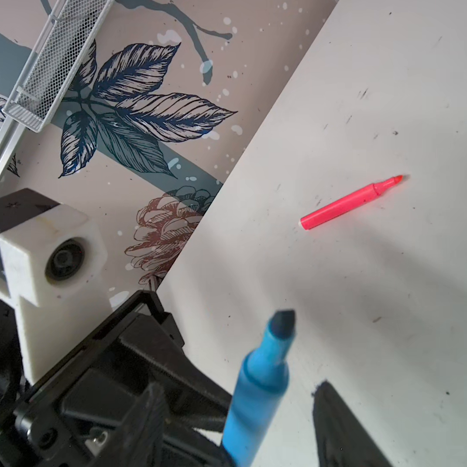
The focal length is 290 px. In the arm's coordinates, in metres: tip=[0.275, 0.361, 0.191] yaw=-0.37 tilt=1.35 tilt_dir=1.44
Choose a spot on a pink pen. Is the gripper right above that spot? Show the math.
Pink pen: pixel (350, 202)
Where the gripper would land: (242, 398)
Gap right in the picture ≈ 0.009 m
Gap up in the picture ≈ 0.211 m
Picture right, in the arm's axes = (cos(yaw), sin(yaw)) = (cos(-0.37), sin(-0.37)) = (0.932, -0.362)
Picture up, in the arm's axes = (-sin(yaw), cos(yaw)) = (0.362, 0.932)
Move = gap right * picture right + gap up * picture up = 0.009 * (0.932, -0.362) + 0.211 * (0.362, 0.932) = (0.085, 0.193) m
Goal = tip + move = (0.275, 0.361) + (0.085, 0.193) = (0.360, 0.554) m
Length of the move = sqrt(0.085^2 + 0.193^2) = 0.211 m
Lined up (within 0.02 m)? 0.211 >= 0.02, so no
